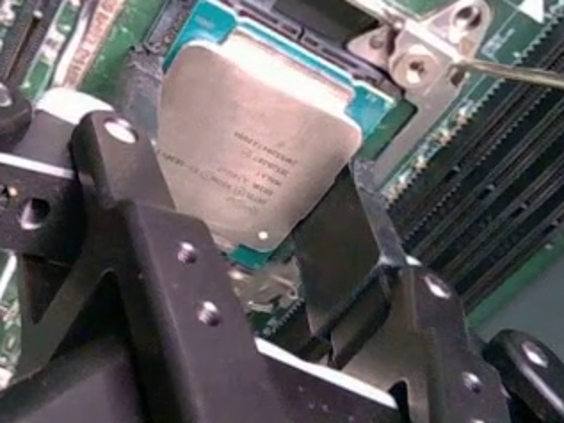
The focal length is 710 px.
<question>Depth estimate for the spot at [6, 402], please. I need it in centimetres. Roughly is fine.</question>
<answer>6 centimetres</answer>
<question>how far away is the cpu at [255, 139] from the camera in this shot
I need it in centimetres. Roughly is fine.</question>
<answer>14 centimetres</answer>
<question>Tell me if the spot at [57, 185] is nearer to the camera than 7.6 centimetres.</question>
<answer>No</answer>
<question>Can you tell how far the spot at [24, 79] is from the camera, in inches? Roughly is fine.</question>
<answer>6 inches</answer>
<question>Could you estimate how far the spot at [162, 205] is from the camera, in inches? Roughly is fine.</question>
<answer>4 inches</answer>
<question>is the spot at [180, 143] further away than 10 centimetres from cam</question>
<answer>Yes</answer>
